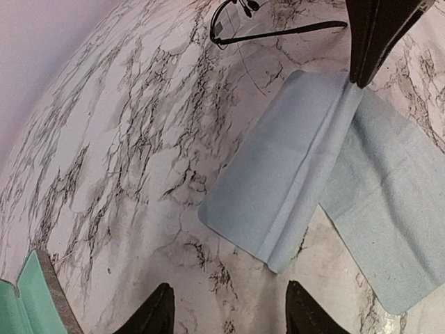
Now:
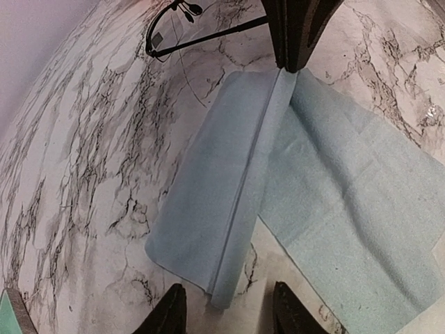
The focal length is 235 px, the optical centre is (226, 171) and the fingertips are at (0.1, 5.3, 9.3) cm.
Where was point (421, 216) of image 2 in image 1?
[441, 207]
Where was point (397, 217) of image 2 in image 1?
[423, 205]
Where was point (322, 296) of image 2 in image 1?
[360, 265]
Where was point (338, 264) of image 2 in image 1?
[375, 239]
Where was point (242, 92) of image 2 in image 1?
[304, 89]
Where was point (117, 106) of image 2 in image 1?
[174, 85]
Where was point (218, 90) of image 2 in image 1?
[281, 84]
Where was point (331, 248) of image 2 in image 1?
[369, 225]
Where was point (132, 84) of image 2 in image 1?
[189, 66]
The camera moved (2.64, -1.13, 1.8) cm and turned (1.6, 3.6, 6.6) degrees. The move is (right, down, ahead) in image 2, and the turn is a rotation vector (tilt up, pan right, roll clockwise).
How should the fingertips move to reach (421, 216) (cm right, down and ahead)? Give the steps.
Same point in image 1: (441, 207)
Lens distortion: too large to triangulate
Depth by eye ≈ 8.4 cm
Right of the camera ≈ 9.3 cm
Down from the camera ≈ 2.1 cm
From the fingertips = (right, down, depth) − fingertips = (9.3, 2.1, 8.4) − (0.1, 5.3, 9.3) = (9.2, -3.2, -0.9) cm
Would the fingertips close on that exact spot? no
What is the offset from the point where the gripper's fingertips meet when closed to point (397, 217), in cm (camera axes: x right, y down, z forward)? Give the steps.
Same point in image 1: (423, 205)
Lens distortion: too large to triangulate
Depth by eye ≈ 8.9 cm
Right of the camera ≈ 8.0 cm
Down from the camera ≈ 2.1 cm
From the fingertips = (right, down, depth) − fingertips = (8.0, 2.1, 8.9) − (0.1, 5.3, 9.3) = (7.9, -3.2, -0.4) cm
Would the fingertips close on that exact spot? no
